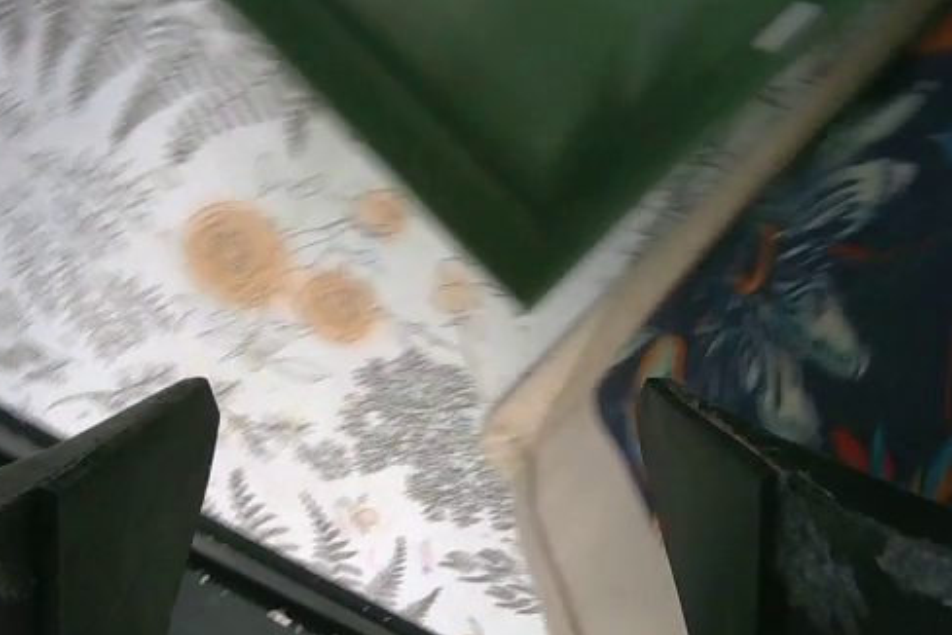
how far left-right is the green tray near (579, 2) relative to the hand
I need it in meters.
0.046 meters to the right, roughly.
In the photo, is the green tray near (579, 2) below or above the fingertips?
In the photo, the green tray near (579, 2) is above the fingertips.
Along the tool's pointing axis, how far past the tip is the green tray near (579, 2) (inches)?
5.1 inches or so.
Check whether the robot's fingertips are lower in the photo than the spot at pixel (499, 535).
No.
